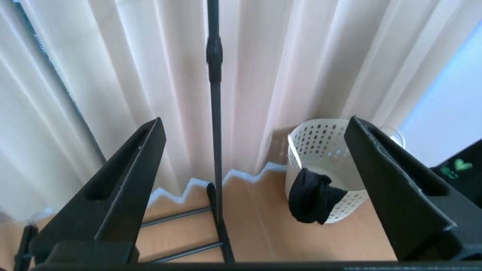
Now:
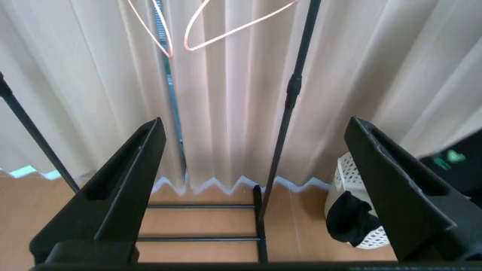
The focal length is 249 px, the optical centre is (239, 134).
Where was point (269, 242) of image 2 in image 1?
[235, 244]
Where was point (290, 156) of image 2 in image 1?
[240, 146]
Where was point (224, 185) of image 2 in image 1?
[172, 193]
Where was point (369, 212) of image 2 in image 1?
[329, 185]
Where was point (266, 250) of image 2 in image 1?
[233, 254]
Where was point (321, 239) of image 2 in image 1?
[288, 226]
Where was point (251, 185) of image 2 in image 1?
[204, 185]
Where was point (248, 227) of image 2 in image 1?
[208, 233]
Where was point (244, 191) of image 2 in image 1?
[197, 194]
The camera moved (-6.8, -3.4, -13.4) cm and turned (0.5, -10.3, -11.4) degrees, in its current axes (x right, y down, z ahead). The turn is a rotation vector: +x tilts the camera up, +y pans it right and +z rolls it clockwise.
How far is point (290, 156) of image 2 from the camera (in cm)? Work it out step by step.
Match in image 1: (240, 146)
Lens distortion: small
Without the rotation = (240, 146) rotated by (-0.5, 10.3, 11.4) degrees = (282, 153)
Parallax in x = 282 - 290 = -8 px, too small to triangulate
Estimated depth: about 124.4 cm
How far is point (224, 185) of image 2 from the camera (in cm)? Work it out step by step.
Match in image 1: (172, 193)
Lens distortion: small
Without the rotation = (172, 193) rotated by (-0.5, 10.3, 11.4) degrees = (208, 184)
Parallax in x = 208 - 224 = -16 px
Pixels from centre = 208 - 239 = -31 px
Depth = (focal length * move right - pixels from centre * move ahead) / parallax = (249 * (-6.8) - (-31) * (-13.4)) / (-16) = (-1693.2 - 415.4) / (-16) = -2108.6 / (-16) = 131.8 cm
